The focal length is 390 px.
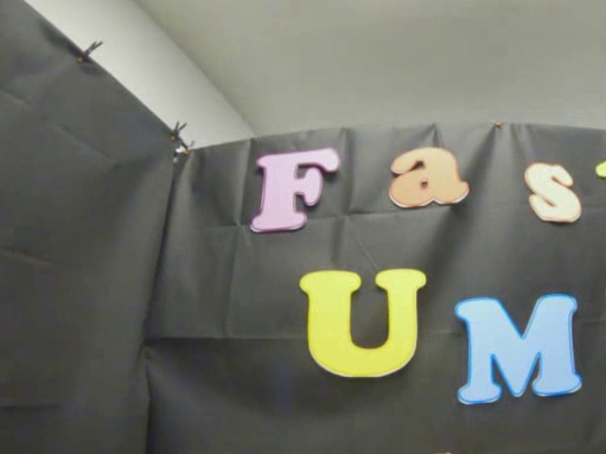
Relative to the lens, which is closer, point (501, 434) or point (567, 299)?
point (501, 434)

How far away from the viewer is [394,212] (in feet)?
3.952

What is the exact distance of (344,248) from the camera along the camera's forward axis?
118.7 centimetres

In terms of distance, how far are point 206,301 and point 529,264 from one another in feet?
3.361

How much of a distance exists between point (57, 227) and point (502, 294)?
4.152 ft

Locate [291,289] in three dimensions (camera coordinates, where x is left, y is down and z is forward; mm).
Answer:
(37, 215, 1134)

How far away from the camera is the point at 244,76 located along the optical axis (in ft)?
9.194

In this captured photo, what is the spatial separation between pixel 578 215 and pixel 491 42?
5.626ft

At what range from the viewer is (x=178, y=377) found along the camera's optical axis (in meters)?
1.060

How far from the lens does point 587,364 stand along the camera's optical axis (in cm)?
74.2

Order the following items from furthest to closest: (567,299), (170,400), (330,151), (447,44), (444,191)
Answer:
(447,44), (330,151), (444,191), (170,400), (567,299)

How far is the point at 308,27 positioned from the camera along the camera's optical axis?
90.46 inches

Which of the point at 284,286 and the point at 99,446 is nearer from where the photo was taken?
the point at 99,446

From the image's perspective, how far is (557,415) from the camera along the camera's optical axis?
0.704 m

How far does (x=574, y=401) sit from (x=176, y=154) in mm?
1783

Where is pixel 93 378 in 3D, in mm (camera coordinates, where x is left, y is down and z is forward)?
(604, 441, 865)

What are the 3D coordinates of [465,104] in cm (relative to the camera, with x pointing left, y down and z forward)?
(-116.8, -110.3, 255.2)

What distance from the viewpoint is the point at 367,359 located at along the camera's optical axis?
3.127 ft

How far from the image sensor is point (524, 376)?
0.805m

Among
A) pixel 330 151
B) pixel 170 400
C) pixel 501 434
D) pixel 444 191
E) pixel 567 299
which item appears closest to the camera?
pixel 501 434

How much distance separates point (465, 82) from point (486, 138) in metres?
1.462

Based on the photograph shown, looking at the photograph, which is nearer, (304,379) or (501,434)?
(501,434)

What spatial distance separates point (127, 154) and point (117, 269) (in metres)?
0.475
